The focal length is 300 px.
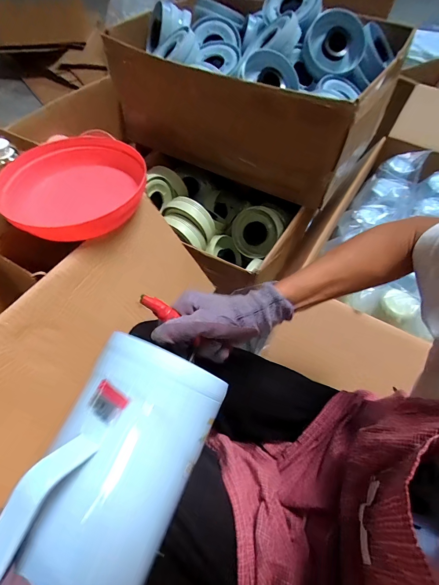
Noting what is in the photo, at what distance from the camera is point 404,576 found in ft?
0.65

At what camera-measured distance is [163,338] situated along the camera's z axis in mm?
309

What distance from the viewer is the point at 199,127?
2.372 ft

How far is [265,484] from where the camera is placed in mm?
370

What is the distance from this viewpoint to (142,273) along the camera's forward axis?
1.738 feet

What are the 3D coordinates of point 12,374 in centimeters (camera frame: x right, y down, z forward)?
(-27.1, 10.8, 39.1)

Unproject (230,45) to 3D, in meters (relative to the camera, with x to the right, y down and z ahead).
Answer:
(0.027, -0.596, 0.719)

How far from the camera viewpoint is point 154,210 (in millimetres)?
540

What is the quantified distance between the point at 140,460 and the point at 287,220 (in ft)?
2.53

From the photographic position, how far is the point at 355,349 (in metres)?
0.59

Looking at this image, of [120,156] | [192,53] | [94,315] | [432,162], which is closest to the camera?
[94,315]

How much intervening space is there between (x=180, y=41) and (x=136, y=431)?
0.82 m

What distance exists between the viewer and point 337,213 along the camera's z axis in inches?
38.78

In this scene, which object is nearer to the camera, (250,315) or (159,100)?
(250,315)

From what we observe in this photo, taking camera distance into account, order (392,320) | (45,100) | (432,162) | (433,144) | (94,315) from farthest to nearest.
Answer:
(45,100), (433,144), (432,162), (392,320), (94,315)

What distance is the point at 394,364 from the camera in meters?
0.57

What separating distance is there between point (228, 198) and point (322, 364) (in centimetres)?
61.1

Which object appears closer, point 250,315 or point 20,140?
point 250,315

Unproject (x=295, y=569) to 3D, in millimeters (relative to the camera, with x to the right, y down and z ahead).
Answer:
(78, 284, 306)

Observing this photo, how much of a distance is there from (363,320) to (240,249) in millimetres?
355

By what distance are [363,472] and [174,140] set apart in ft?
2.67

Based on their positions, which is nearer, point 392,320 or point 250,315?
point 250,315

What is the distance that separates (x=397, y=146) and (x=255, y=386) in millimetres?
969
